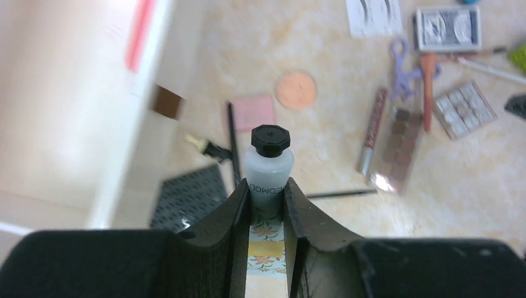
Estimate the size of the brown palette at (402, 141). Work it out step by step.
Physical size: about 12.3 cm
Edge pixels: (384, 190), (413, 113)
Size in pixels = sqrt((413 - 384)^2 + (190 - 113)^2) = 82 px
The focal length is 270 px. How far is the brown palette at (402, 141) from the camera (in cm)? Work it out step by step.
Distance from the camera = focal length * physical size / size in pixels = 270 * 12.3 / 82 = 40.5 cm
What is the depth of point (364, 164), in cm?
39.6
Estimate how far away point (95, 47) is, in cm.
26.5
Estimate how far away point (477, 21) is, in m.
0.392
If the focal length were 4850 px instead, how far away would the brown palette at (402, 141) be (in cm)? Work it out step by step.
Distance from the camera = focal length * physical size / size in pixels = 4850 * 12.3 / 82 = 727.5 cm
